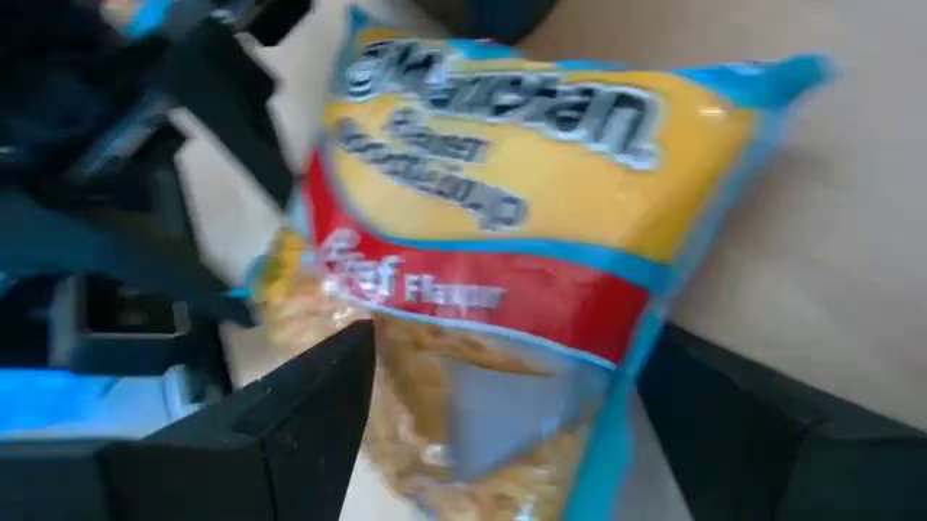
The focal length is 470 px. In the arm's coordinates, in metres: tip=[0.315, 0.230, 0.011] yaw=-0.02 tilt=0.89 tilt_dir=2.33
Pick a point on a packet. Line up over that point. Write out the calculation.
Packet: pixel (523, 183)
Spot straight below the gripper: (507, 340)
Error right in the image ≈ 0.019 m
Error up in the image ≈ 0.027 m
Image right, in the arm's axes = (cos(yaw), sin(yaw)) = (cos(-0.02), sin(-0.02)) = (1.000, -0.020)
Image up, in the arm's axes = (-sin(yaw), cos(yaw)) = (0.020, 1.000)
Move = error right · image right + error up · image up = 0.019 · (1.000, -0.020) + 0.027 · (0.020, 1.000) = (0.020, 0.027) m
New position = tip + move = (0.315, 0.230) + (0.020, 0.027) = (0.335, 0.257) m
Length of the move = √(0.020² + 0.027²) = 0.034 m
Lined up already (within 0.02 m)? 0.034 ≥ 0.02, so no
